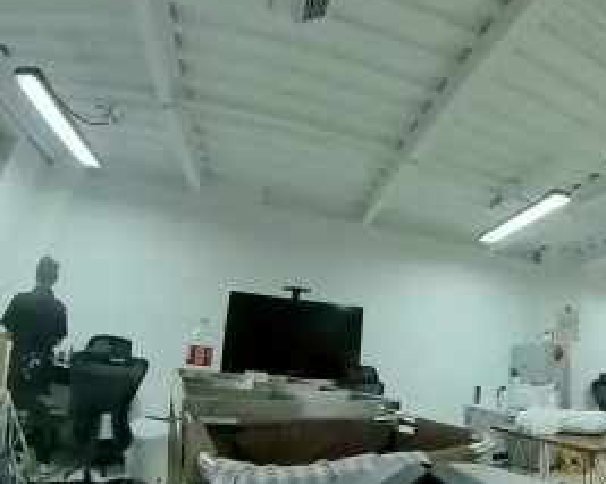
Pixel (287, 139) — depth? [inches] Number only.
121.6

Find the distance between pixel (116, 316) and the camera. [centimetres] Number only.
340.7

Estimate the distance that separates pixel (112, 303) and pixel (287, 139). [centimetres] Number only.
229.4

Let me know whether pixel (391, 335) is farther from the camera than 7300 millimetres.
no

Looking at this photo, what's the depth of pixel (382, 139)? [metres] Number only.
2.789

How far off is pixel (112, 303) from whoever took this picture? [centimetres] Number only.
343.7

